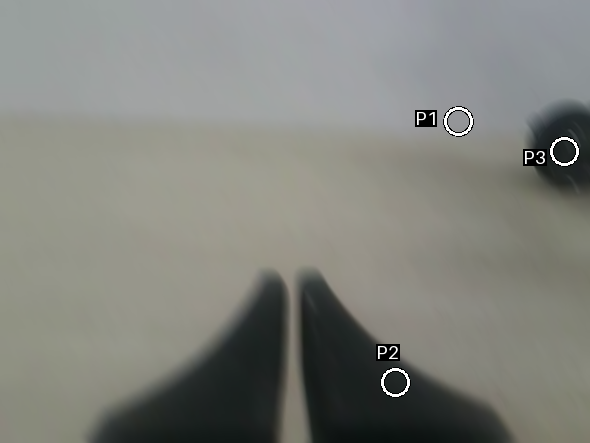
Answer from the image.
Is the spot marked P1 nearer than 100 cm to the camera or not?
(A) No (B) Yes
(B) Yes
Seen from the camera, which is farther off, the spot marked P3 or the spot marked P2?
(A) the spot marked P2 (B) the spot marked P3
(B) the spot marked P3
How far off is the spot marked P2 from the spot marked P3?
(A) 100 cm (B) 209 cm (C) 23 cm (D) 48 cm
(D) 48 cm
